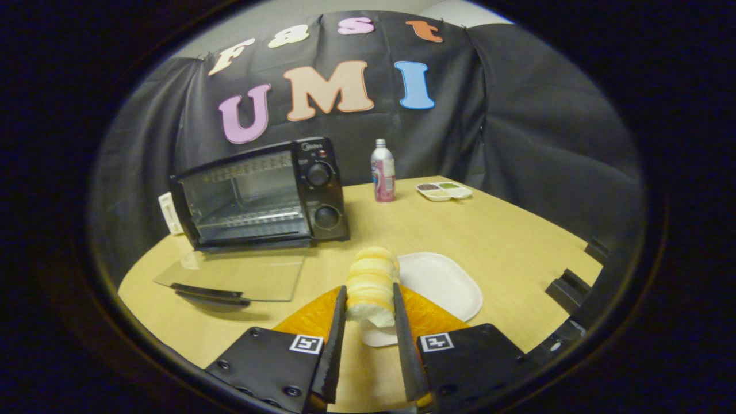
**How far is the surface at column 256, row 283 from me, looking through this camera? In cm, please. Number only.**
23.3

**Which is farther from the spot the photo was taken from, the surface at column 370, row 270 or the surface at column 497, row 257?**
surface at column 497, row 257

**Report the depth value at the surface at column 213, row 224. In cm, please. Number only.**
31.1

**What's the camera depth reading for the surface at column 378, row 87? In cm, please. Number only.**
65.0

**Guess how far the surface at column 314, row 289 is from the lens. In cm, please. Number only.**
23.5

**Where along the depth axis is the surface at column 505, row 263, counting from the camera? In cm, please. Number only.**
23.7

